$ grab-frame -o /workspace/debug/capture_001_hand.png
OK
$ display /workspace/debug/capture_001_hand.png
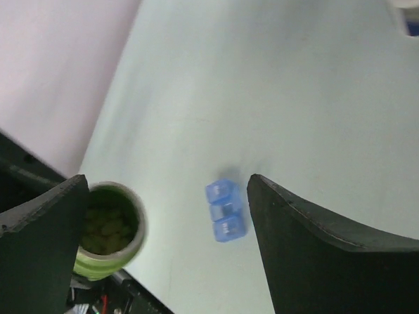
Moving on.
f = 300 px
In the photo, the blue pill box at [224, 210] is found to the right of the gripper.
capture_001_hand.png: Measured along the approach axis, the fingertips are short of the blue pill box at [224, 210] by 5 inches.
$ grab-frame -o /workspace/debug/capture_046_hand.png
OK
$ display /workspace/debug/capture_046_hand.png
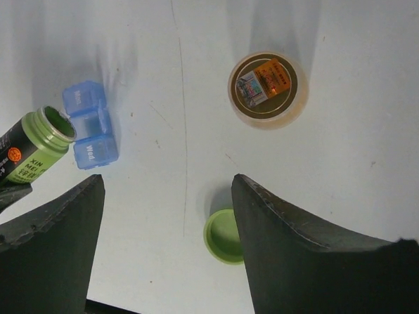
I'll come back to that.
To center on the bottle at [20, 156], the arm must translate left.
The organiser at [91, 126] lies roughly 7 inches from the fingertips.
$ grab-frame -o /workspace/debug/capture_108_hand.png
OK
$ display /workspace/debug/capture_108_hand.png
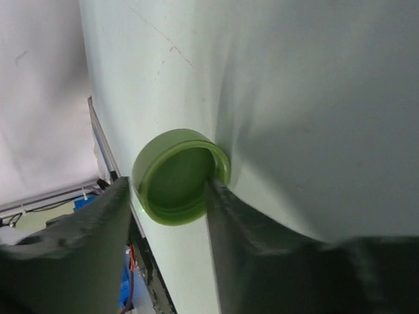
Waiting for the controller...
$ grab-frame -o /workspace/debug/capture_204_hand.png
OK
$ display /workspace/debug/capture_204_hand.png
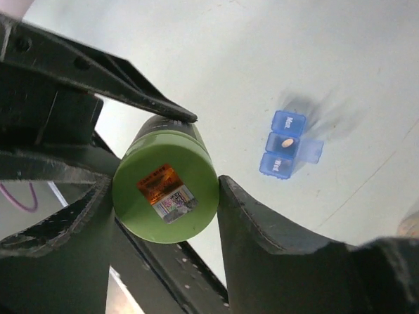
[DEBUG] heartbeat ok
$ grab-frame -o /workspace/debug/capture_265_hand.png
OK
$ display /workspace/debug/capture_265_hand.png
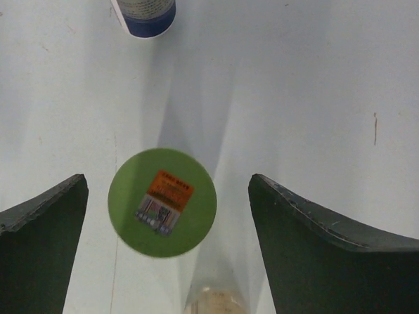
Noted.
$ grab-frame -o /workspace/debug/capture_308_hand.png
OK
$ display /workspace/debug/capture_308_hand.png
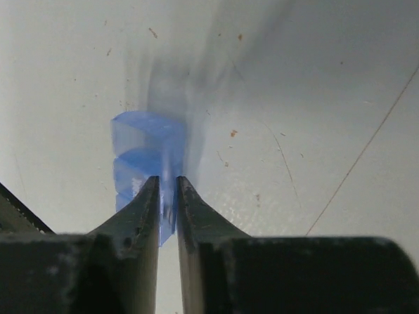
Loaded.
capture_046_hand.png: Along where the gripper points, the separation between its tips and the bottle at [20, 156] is 3 inches.
